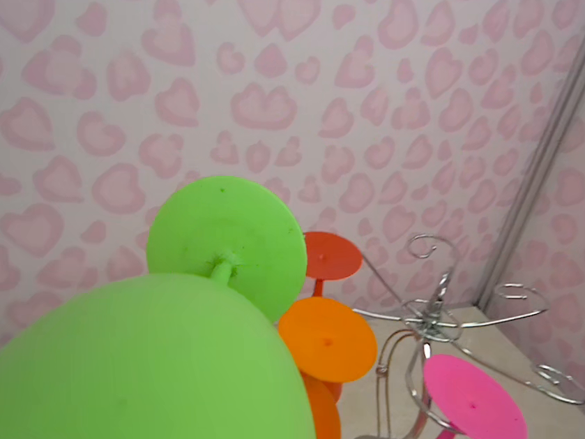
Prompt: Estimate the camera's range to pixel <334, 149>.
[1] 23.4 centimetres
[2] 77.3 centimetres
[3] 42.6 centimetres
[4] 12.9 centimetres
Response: [2] 77.3 centimetres

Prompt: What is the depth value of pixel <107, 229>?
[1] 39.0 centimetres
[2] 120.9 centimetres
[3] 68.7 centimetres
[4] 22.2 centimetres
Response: [3] 68.7 centimetres

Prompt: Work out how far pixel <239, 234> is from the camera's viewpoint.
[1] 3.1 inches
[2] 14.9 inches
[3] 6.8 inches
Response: [3] 6.8 inches

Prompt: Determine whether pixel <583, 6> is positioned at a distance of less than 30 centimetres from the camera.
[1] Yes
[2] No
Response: [2] No

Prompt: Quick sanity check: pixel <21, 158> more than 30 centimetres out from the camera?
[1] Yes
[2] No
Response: [1] Yes

